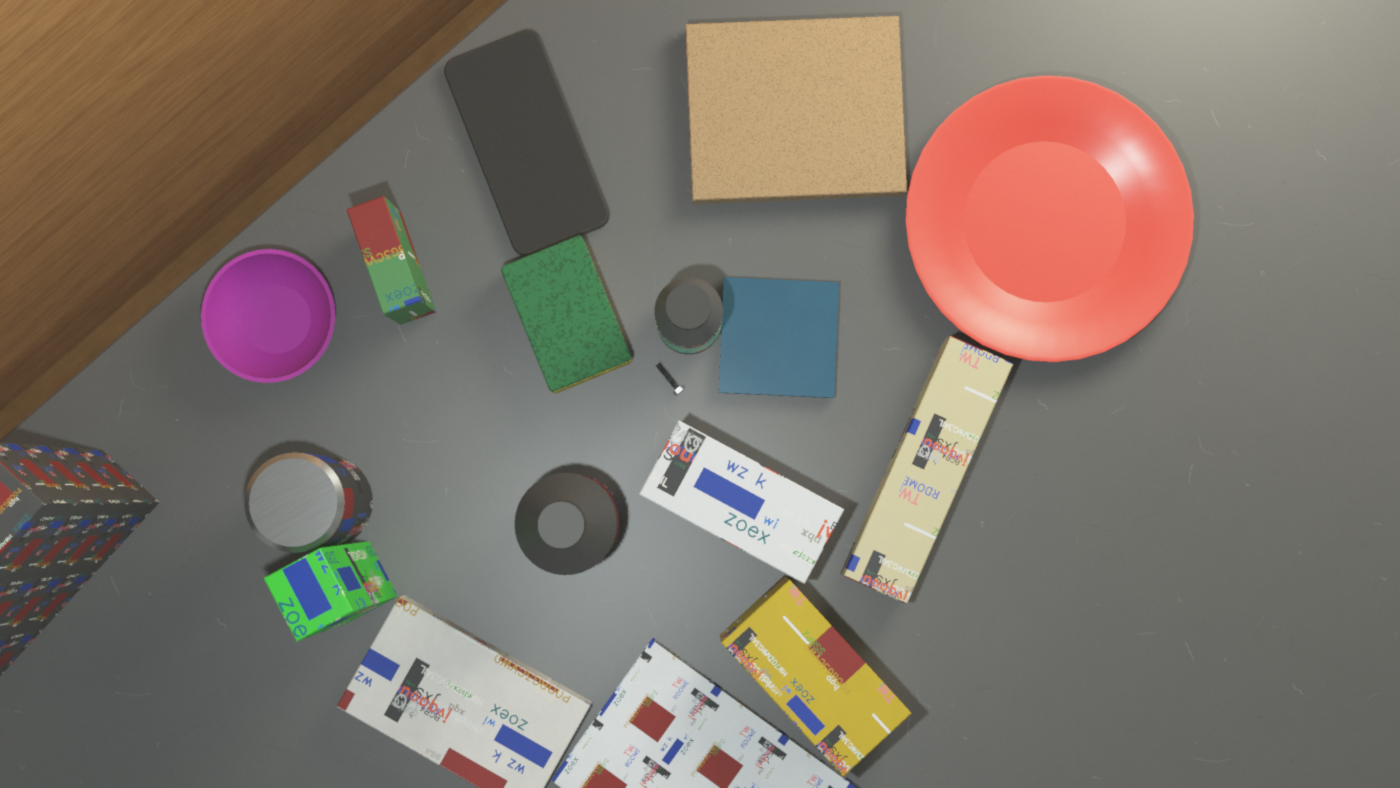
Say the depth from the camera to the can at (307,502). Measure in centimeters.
128 cm
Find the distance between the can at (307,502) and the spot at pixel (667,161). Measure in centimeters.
36 cm
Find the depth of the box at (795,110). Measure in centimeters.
140 cm
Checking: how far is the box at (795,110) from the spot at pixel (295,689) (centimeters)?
55 cm
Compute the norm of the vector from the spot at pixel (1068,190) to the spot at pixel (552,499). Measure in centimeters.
44 cm
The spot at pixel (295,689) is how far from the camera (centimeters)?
140 cm
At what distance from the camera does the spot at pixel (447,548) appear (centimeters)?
140 cm
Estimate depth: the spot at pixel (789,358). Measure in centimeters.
140 cm
